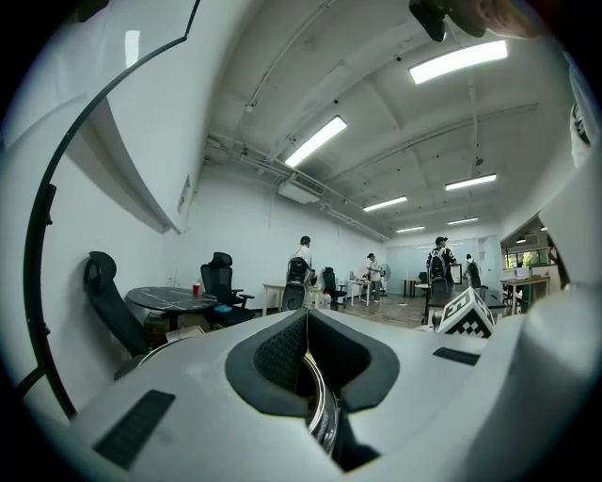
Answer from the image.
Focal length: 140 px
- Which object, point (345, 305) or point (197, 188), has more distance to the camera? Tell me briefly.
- For point (345, 305) versus point (197, 188), the deeper object is point (345, 305).
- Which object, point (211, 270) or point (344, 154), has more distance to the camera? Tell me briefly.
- For point (211, 270) versus point (344, 154), the deeper object is point (344, 154).
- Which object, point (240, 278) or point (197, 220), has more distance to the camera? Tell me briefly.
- For point (240, 278) versus point (197, 220), the deeper object is point (240, 278).
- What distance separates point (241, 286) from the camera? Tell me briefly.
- In this image, the depth of point (241, 286) is roughly 2.65 m.
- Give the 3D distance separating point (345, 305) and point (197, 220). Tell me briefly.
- The Euclidean distance from point (345, 305) to point (197, 220) measures 4.28 m.
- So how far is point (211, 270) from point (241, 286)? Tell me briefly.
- Taking depth into account, point (211, 270) and point (241, 286) are 1.19 m apart.
